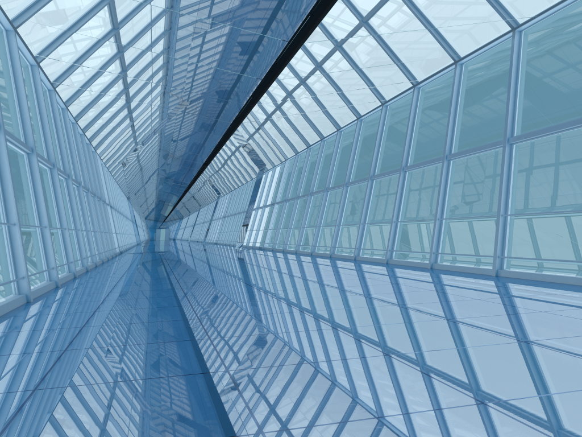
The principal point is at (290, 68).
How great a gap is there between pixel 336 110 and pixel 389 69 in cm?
400

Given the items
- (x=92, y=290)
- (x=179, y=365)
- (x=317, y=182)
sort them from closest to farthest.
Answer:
(x=179, y=365) → (x=92, y=290) → (x=317, y=182)

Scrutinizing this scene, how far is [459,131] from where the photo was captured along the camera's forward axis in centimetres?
4291

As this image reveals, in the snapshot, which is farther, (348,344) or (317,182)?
(317,182)

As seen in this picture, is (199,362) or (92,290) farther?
(92,290)

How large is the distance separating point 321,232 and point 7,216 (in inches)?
1103

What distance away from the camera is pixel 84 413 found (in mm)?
2149

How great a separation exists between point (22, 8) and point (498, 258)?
889cm

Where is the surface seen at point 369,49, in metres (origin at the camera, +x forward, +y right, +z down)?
(8.72, 1.42, -0.34)

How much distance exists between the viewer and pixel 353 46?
8.30 meters

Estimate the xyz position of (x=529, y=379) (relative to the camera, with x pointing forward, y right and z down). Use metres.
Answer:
(2.47, 1.22, 1.59)

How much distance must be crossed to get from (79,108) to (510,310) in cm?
1284

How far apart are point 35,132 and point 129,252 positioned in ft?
23.5

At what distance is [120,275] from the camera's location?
32.4 ft

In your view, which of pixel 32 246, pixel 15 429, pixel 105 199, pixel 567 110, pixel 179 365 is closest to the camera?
pixel 15 429

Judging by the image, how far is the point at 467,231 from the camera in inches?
1515

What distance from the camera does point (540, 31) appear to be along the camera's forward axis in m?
51.5

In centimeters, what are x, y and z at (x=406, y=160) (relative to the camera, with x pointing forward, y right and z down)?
(1245, 299, 239)

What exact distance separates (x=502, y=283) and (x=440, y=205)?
334 cm

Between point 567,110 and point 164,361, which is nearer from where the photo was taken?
point 164,361

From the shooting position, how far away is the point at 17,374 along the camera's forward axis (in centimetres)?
280

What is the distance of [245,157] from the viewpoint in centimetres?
2091

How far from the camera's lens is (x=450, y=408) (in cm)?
210
